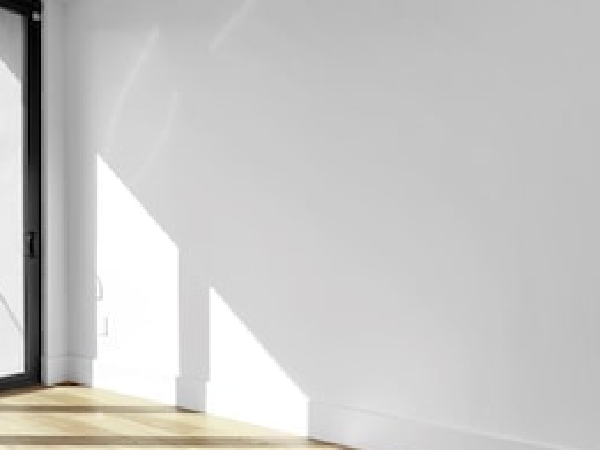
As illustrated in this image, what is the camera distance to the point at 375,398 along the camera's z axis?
320cm

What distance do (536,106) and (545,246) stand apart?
0.51 meters

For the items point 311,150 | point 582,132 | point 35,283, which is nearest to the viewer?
point 582,132

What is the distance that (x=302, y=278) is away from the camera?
3.40 meters

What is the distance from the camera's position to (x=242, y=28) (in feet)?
11.8

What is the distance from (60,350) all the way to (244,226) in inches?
63.2

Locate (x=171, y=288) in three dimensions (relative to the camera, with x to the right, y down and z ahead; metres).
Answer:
(-0.71, 0.35, 3.84)

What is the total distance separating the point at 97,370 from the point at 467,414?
2.17 meters

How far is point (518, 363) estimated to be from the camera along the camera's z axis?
9.57ft

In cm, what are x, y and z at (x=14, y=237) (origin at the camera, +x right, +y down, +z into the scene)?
(-176, 8, 418)

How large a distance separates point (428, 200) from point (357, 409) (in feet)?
3.13

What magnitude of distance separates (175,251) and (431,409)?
1.53 meters

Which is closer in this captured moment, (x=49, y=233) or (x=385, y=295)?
(x=385, y=295)

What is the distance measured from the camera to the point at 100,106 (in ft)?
13.6

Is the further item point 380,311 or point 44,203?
point 44,203

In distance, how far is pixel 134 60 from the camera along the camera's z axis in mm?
3990

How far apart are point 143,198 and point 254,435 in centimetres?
144

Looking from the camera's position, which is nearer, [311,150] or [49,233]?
[311,150]

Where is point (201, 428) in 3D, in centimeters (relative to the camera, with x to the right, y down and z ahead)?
(-48, 99, 342)

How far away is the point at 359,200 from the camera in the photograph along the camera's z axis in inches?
128

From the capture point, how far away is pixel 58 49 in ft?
14.1

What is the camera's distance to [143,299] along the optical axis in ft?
13.0

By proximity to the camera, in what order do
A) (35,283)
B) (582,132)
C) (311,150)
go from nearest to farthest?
1. (582,132)
2. (311,150)
3. (35,283)
